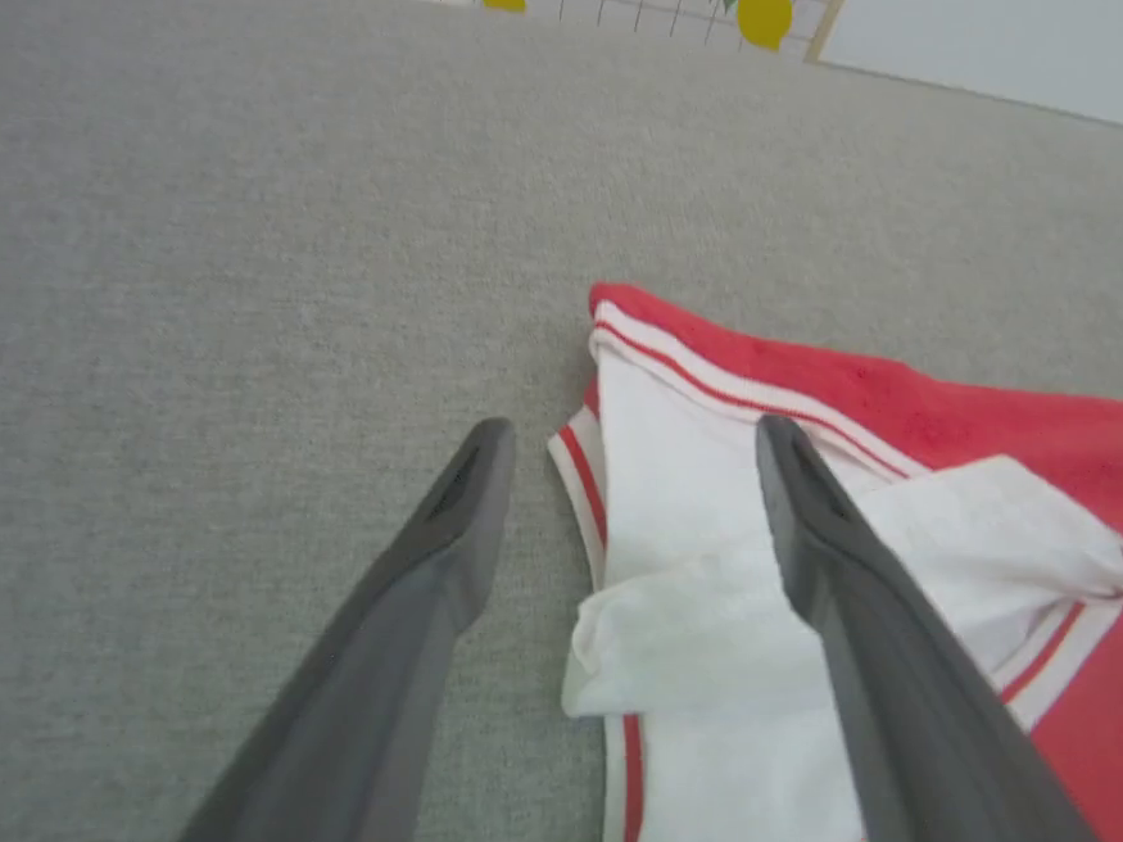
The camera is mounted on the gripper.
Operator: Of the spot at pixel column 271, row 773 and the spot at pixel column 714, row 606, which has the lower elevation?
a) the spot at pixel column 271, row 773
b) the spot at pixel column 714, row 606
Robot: b
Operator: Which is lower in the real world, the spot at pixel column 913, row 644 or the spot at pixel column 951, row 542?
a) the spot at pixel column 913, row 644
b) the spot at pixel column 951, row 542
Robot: b
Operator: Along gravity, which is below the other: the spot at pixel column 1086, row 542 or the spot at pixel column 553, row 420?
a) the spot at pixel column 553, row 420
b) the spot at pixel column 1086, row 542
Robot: a
